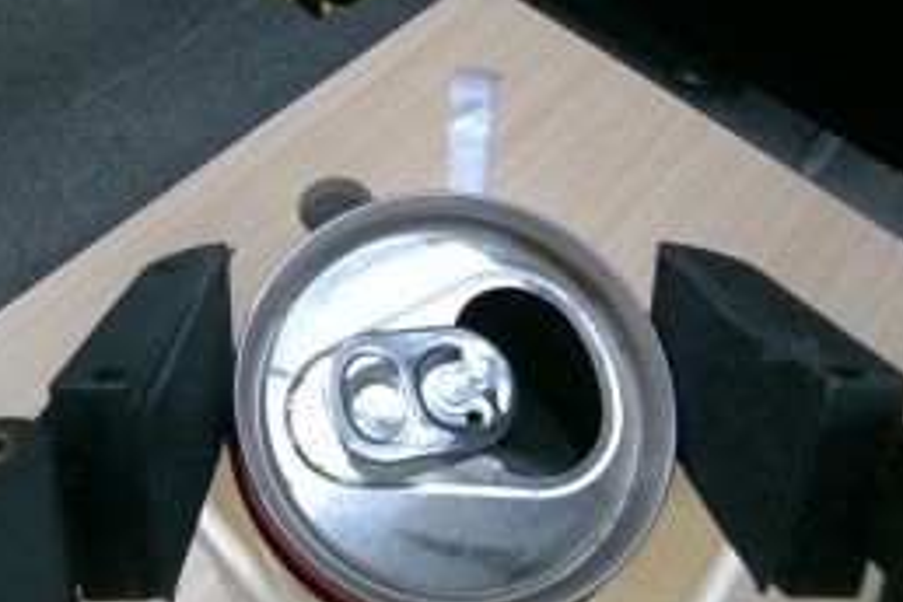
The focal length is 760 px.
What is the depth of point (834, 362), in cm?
7.2
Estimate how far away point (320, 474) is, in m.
0.09
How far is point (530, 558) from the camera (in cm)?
8.5
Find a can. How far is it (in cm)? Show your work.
Position in the image: (453, 432)
Edges: (236, 418), (673, 418)
Apparent size = 673 − 236 = 437 px
Real size ≈ 5.2 cm
Depth = focal length × real size / apparent size = 760 × 5.2 / 437 = 9.0 cm
